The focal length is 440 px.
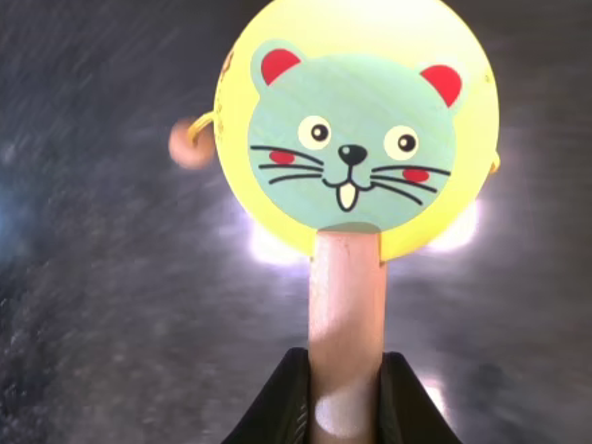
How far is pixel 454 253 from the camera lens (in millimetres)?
213

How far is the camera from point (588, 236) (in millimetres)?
203

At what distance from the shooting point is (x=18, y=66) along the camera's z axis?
21.6cm

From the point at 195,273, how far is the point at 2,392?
0.135m

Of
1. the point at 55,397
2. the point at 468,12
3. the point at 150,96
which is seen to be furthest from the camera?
the point at 55,397

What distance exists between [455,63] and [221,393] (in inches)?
9.17

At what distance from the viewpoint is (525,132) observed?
196mm

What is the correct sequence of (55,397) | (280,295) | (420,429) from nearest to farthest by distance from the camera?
(420,429)
(280,295)
(55,397)

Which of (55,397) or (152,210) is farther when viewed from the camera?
(55,397)

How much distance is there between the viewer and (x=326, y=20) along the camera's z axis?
8.1 centimetres

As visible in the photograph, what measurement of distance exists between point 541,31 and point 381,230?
16.4 cm

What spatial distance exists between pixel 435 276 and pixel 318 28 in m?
0.163

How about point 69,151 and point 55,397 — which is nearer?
point 69,151

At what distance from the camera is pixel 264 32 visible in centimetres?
8.4

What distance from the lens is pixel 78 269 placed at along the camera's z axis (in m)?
0.248

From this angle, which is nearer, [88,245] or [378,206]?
[378,206]

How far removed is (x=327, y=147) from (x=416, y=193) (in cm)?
1.9

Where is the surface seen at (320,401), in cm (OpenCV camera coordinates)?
(0.5, 3.4, 8.4)

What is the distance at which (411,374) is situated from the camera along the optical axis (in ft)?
0.283

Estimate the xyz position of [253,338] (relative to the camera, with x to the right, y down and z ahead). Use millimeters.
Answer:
(-23, 64, 248)

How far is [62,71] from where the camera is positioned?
0.215 metres

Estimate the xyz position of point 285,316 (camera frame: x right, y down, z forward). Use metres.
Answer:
(-0.005, 0.052, 0.242)

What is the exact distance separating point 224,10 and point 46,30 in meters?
0.080
